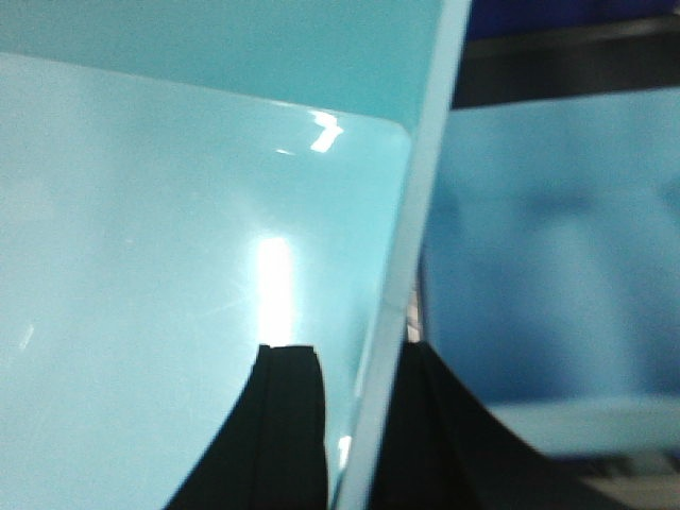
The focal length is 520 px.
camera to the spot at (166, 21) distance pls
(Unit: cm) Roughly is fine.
I'd estimate 19 centimeters.
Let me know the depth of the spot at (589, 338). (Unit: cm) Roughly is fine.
Approximately 39 centimeters.
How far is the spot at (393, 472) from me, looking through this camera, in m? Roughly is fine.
Maybe 0.08 meters.
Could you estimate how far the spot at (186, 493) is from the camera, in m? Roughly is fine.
Around 0.07 meters.
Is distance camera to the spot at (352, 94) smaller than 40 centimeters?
Yes
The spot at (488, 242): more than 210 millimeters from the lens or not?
Yes
